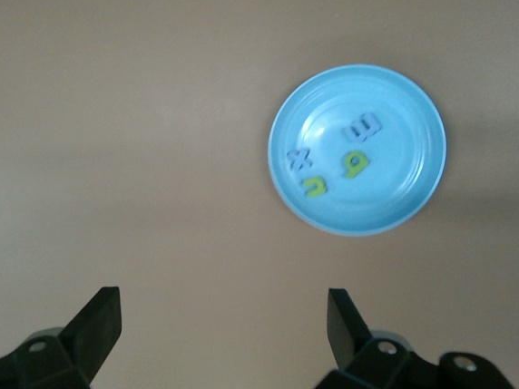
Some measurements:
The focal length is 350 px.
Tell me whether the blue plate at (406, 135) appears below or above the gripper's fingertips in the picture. Above
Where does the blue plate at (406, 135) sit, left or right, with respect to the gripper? Right
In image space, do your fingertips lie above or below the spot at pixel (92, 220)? Below
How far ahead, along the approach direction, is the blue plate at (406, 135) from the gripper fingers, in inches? Approximately 9.9 in
